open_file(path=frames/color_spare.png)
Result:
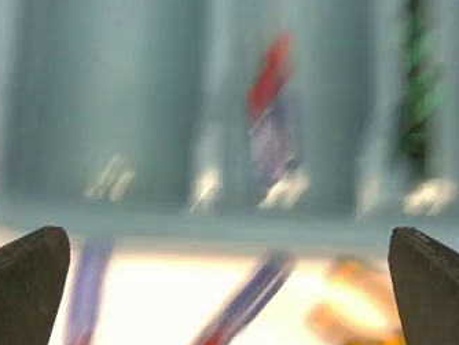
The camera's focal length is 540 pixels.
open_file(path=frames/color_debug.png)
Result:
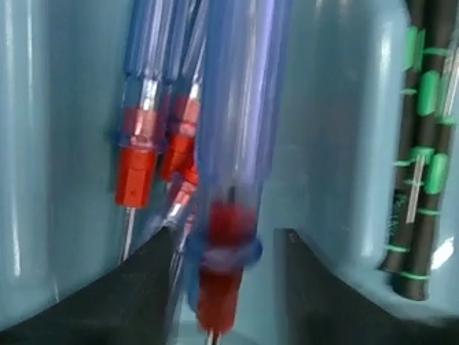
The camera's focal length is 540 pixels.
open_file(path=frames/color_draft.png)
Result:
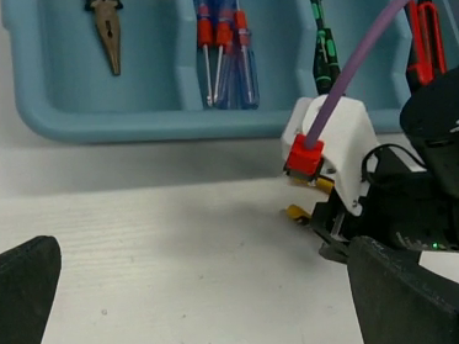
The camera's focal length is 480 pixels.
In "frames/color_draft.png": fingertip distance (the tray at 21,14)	246 millimeters
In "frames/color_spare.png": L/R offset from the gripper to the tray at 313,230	Right by 45 millimeters
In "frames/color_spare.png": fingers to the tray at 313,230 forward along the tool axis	97 millimeters
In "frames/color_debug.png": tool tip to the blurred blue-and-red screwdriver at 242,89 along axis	11 millimeters
